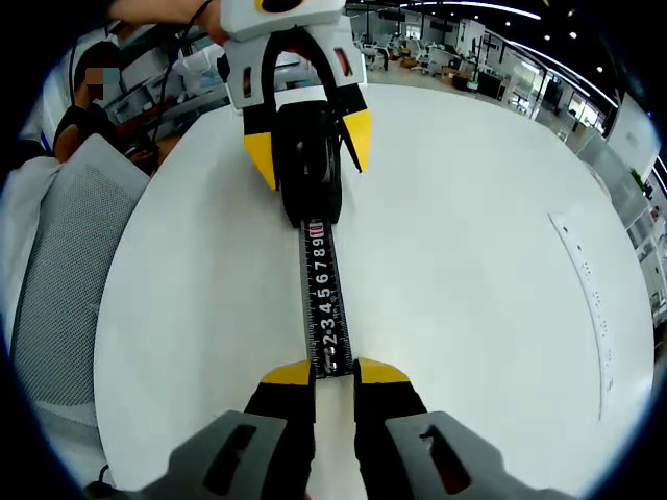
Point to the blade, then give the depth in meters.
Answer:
[324, 297], 0.134 meters

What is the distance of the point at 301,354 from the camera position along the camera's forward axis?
0.13 m

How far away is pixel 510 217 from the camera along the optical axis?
0.18 m

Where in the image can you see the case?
(310,168)

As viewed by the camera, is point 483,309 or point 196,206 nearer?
point 483,309

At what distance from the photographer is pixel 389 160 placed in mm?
226

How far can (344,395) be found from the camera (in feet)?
0.38

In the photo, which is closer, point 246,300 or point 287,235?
point 246,300

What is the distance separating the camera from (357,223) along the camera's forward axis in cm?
18.0

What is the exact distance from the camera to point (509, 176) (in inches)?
8.75

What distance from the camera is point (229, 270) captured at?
0.527ft

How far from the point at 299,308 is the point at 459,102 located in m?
0.57

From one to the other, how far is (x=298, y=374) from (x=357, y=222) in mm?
128

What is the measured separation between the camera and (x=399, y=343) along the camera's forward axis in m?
0.13

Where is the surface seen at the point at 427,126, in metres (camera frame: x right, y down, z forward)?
(0.140, -0.203, 0.279)

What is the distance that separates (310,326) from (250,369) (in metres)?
0.05

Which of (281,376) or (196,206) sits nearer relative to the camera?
(281,376)

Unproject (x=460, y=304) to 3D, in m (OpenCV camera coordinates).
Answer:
(0.089, 0.035, 0.141)

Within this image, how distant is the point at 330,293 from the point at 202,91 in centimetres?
112.2
